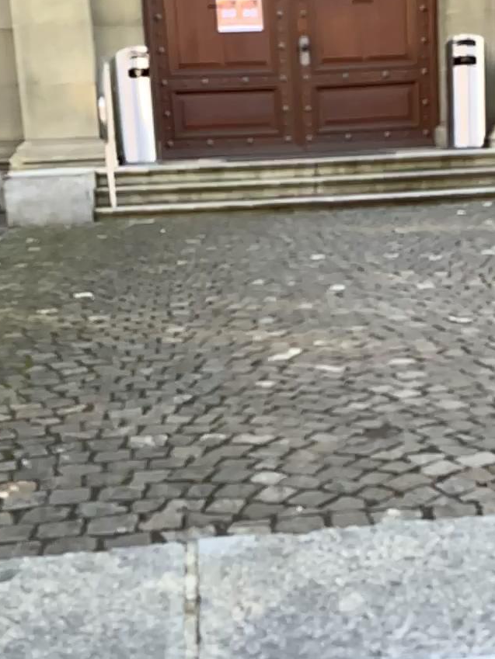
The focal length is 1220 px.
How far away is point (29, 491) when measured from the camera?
2779 mm

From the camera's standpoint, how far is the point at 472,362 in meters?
3.79

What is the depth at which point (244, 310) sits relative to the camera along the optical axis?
4.89 metres

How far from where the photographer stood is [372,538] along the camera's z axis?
7.61ft

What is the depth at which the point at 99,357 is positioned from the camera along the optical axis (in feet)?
14.0

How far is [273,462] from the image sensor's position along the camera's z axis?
2882 mm

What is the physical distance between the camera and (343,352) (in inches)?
161
